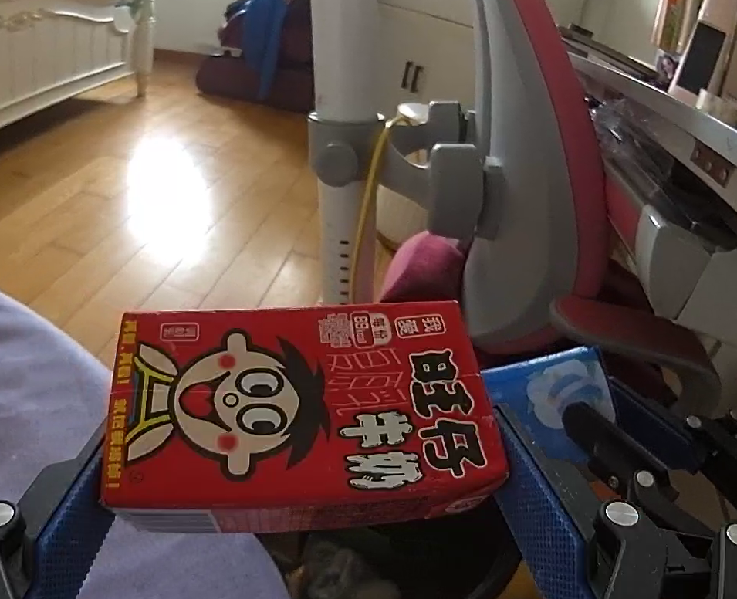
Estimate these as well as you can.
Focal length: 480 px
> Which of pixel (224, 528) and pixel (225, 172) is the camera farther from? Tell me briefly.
It's pixel (225, 172).
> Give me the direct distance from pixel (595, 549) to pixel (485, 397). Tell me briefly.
Around 0.045 metres.
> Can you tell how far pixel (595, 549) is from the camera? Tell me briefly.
It's roughly 0.070 metres from the lens.
